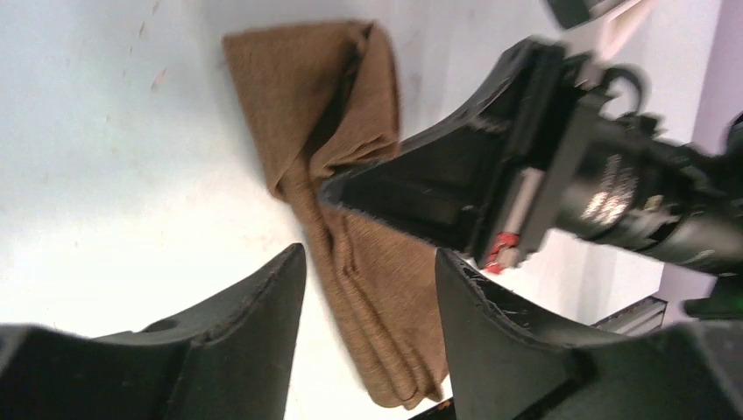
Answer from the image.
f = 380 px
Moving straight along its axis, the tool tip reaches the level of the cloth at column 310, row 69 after 8 cm.
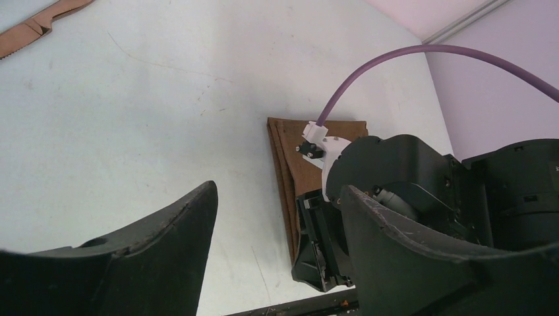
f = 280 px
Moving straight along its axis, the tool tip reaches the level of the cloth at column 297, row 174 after 17 cm.
